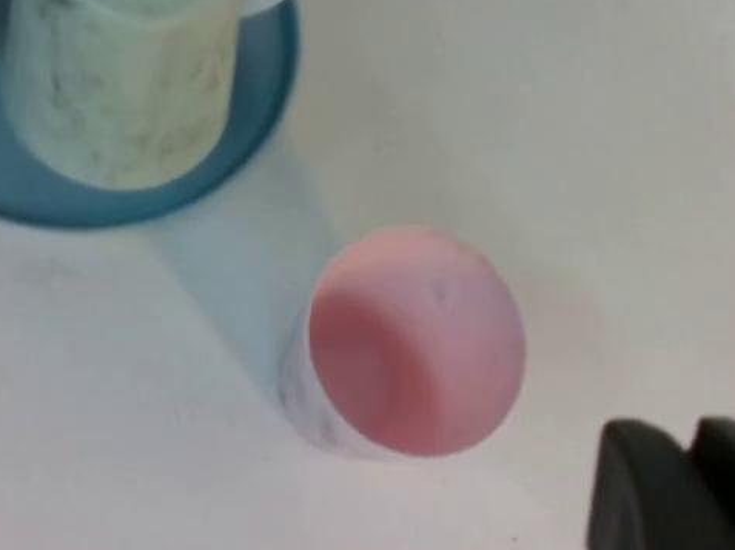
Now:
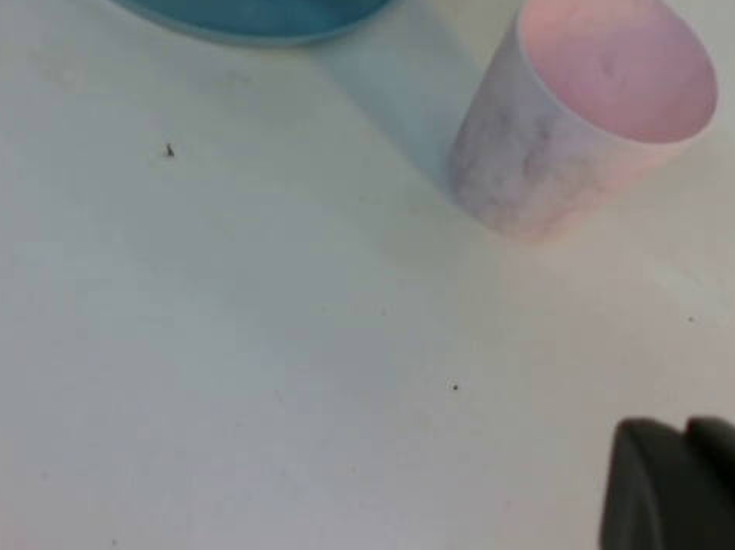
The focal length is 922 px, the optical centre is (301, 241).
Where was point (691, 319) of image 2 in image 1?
[521, 538]
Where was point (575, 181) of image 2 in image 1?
[374, 454]
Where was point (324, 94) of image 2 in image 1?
[156, 282]
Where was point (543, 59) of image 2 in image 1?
[375, 280]
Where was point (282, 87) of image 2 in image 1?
[110, 276]
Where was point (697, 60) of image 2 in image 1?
[519, 325]
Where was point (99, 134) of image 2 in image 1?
out of view
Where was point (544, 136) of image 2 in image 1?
[334, 423]
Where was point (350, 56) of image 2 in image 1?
[193, 231]
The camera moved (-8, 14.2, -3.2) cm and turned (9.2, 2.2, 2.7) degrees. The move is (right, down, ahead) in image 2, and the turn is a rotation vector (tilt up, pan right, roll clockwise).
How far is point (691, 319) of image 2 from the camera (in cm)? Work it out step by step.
Match in image 1: (521, 538)
Lens distortion: small
Without the rotation = (521, 538) rotated by (-9.2, -2.2, -2.7) degrees = (515, 697)
Parallax in y = 697 − 319 = 378 px
Pixels from centre = 697 − 241 = 456 px
Depth = (focal length × move down − pixels from centre × move ahead) / parallax = (922 × 14.2 − 456 × (-3.2)) / 378 = (13092.4 − (-1459.2)) / 378 = 14551.6 / 378 = 38.5 cm
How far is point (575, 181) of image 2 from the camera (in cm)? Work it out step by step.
Match in image 1: (374, 454)
Lens distortion: small
Without the rotation = (374, 454) rotated by (-9.2, -2.2, -2.7) degrees = (355, 613)
Parallax in y = 613 − 181 = 432 px
Pixels from centre = 613 − 241 = 372 px
Depth = (focal length × move down − pixels from centre × move ahead) / parallax = (922 × 14.2 − 372 × (-3.2)) / 432 = (13092.4 − (-1190.4)) / 432 = 14282.8 / 432 = 33.1 cm
